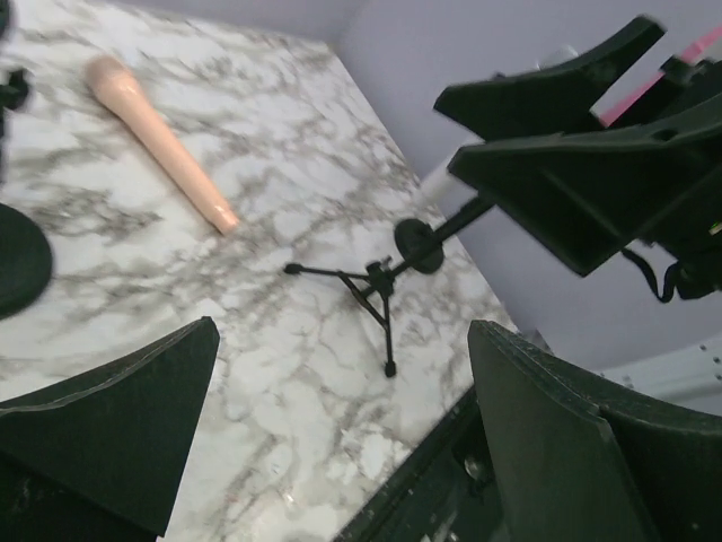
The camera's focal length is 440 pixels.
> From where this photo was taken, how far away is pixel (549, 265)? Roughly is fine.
0.84 m from the camera.
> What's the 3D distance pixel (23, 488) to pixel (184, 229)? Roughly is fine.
Estimated: 0.46 m.
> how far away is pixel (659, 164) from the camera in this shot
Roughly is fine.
It's about 0.18 m away.
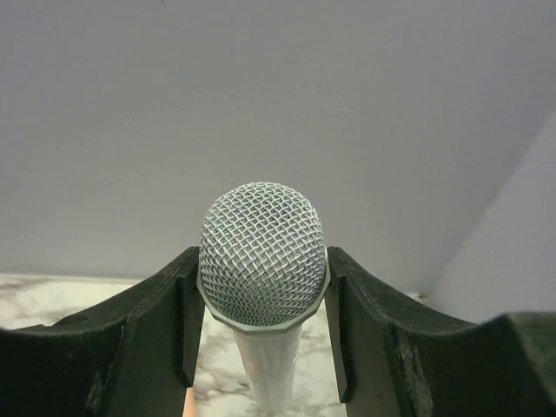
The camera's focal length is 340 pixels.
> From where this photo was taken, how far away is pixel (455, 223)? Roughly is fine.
0.70 m from the camera.
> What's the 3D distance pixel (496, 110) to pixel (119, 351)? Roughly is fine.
Estimated: 0.65 m.
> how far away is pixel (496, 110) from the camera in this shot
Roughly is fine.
It's about 0.55 m away.
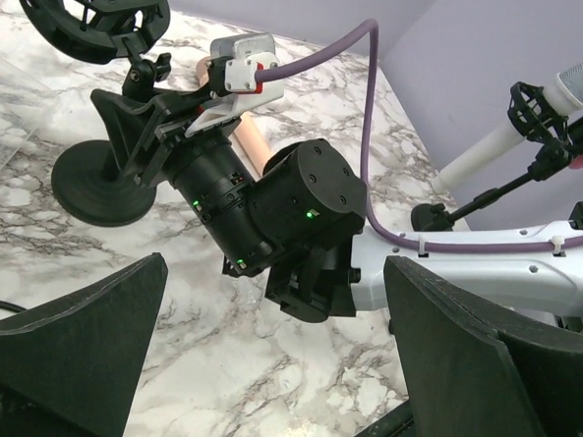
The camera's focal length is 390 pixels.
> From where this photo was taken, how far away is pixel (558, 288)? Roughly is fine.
0.28 m from the camera.
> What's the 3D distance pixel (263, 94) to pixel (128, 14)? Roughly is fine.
Estimated: 0.13 m.
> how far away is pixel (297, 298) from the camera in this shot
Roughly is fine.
It's about 0.31 m away.
